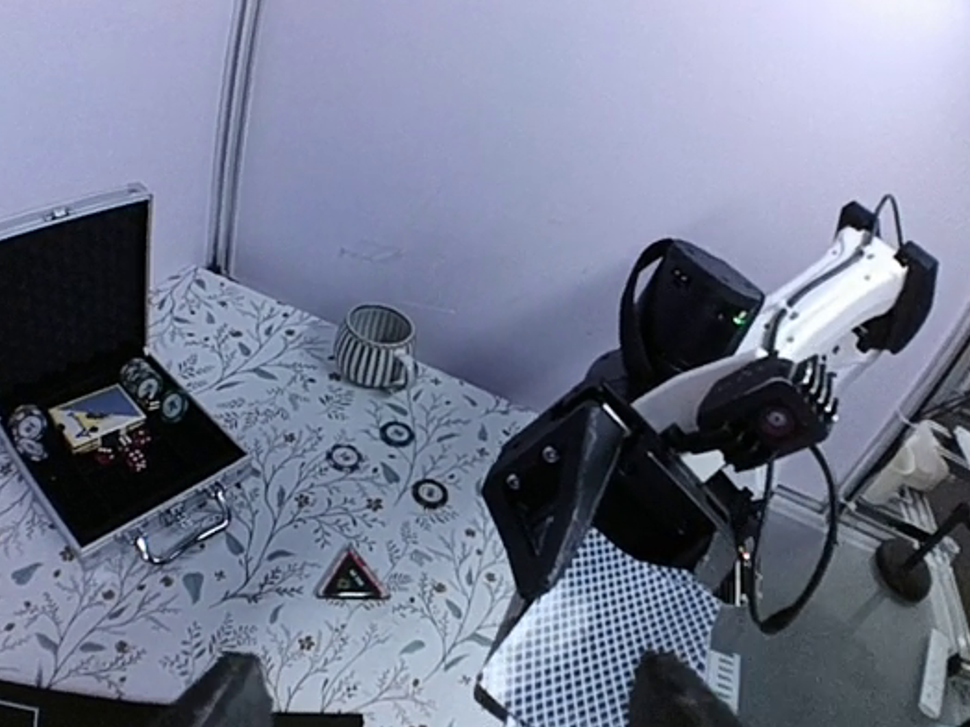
### How much do the fingers need to go left or right to get in line with the patterned cloth near 559,670?
Right 0.036 m.

### The patterned cloth near 559,670: still ahead of the fingertips after they advance 0.03 m in the direction they face? Return a boolean.
True

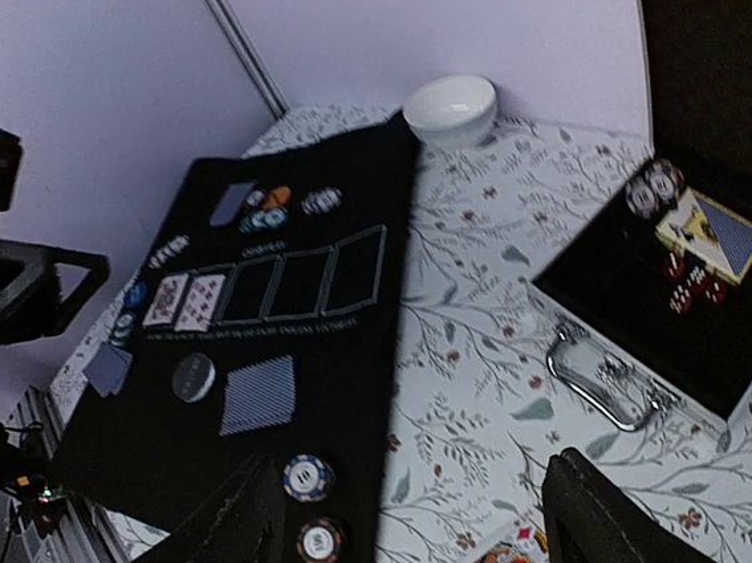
### How much do the fingers need to go left or right to get in line with the floral cloth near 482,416?
Right 0.060 m.

### The floral cloth: still ahead of the fingertips after they advance 0.09 m in the direction they face? Return a boolean.
True

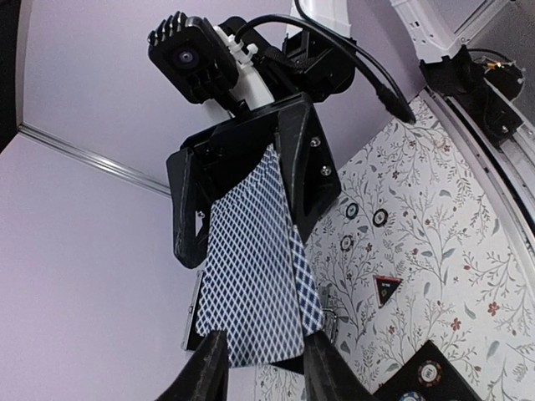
### How much do the fingers need to go left or right to get in line with the patterned cloth near 257,266?
Left 0.004 m.

### The patterned cloth near 257,266: still ahead of the fingertips after they advance 0.02 m in the direction they face? Return a boolean.
True

